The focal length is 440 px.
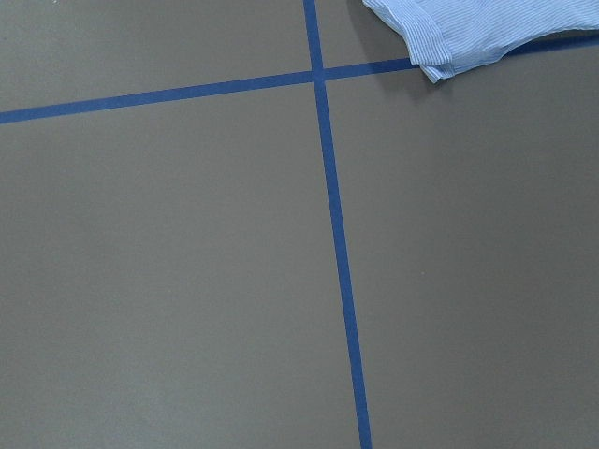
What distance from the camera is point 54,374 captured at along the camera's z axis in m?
0.38

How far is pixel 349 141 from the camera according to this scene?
37.9cm

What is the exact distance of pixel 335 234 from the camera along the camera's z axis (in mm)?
380

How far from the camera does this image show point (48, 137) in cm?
37.9

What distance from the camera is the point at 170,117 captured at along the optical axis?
0.38 m

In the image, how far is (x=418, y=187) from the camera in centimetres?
37.9

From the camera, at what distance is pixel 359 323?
382 mm

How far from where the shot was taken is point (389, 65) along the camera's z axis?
37.7 centimetres

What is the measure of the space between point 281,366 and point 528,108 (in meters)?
0.31

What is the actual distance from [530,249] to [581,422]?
0.16 meters

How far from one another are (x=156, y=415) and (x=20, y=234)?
200 mm

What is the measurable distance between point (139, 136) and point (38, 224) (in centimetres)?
11.8

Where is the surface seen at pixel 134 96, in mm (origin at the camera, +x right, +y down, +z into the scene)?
(-144, -113, 378)

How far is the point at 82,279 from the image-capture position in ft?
1.25

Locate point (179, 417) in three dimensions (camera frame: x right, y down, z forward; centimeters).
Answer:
(-10.7, 16.9, 38.5)

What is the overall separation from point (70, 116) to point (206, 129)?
11.9 centimetres

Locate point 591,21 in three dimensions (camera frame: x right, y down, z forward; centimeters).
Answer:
(24.5, -17.3, 36.4)

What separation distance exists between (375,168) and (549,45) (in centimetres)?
18.5
